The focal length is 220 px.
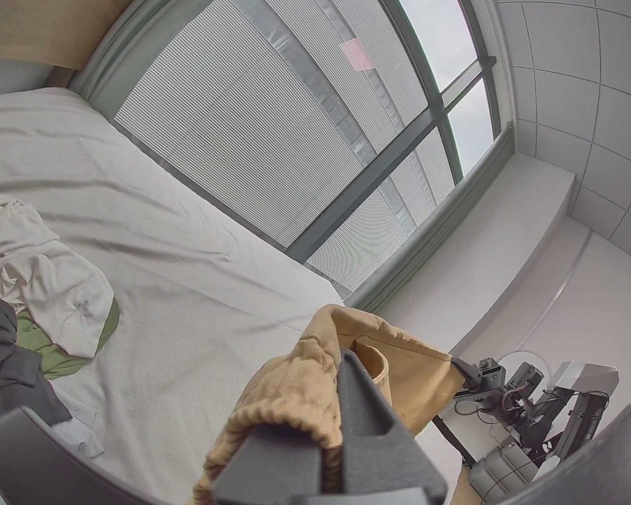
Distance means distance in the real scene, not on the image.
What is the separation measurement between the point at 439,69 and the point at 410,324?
2.213 meters

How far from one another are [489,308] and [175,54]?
8.890ft

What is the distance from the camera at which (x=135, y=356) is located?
0.894 feet

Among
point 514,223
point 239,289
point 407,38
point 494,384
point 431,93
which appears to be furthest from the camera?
point 514,223

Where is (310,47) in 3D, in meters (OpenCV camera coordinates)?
(-0.037, -1.091, 0.906)

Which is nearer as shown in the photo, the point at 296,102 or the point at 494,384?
the point at 494,384

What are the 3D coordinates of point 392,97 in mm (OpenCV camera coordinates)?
(527, -1061, 1261)

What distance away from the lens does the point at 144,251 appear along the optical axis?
1.442 ft

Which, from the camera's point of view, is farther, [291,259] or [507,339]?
[507,339]

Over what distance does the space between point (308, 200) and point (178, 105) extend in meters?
0.942

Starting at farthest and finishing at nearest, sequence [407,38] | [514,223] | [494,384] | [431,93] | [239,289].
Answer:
[514,223] > [431,93] > [407,38] > [239,289] > [494,384]

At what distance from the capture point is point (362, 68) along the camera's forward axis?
1.073 metres

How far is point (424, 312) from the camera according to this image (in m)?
1.904

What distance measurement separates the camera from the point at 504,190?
1.838 meters

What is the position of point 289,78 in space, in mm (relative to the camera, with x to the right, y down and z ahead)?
(-146, -915, 971)

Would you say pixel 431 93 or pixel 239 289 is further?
pixel 431 93

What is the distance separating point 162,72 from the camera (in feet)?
2.307

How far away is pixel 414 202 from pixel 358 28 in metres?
1.365

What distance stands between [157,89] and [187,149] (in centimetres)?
33.1

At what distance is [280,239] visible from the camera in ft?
4.998

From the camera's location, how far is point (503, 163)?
6.200 feet

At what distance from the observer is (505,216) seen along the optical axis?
1.749 meters

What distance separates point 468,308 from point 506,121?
2045 millimetres
